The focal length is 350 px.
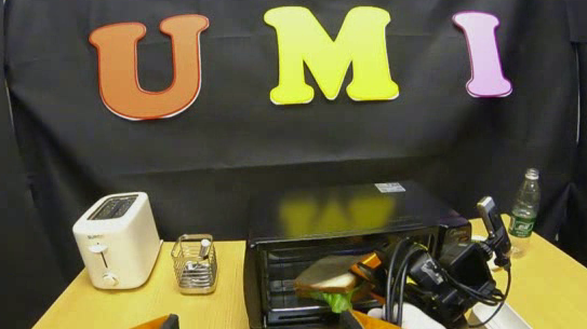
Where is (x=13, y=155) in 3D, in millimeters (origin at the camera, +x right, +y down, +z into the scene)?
(-699, -32, 656)

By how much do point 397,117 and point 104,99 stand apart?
0.717m

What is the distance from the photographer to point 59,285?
0.777 m

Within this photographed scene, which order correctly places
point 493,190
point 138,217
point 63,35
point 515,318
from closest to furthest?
1. point 515,318
2. point 138,217
3. point 63,35
4. point 493,190

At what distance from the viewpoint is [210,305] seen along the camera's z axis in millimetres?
526

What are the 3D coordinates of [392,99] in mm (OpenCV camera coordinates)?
(249, -183, 821)

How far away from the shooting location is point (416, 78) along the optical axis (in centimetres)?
81.9

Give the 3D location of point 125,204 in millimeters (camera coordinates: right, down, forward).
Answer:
(-322, 87, 606)

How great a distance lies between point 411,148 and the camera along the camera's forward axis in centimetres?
83.2

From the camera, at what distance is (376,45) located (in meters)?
0.798

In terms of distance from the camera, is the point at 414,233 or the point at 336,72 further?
the point at 336,72

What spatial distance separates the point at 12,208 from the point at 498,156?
133.5 cm

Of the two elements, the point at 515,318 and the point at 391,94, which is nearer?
the point at 515,318

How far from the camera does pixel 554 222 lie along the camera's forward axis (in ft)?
2.837

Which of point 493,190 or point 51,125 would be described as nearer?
point 51,125

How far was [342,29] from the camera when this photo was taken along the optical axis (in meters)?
0.779

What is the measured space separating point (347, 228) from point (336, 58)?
52.2cm

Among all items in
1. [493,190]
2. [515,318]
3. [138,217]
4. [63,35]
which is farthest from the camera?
[493,190]

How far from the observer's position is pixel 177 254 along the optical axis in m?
0.570

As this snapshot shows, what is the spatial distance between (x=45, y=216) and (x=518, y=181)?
53.84 inches

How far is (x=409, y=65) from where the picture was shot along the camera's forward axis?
0.819 metres

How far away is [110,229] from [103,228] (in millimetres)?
14

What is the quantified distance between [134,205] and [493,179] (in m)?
0.940
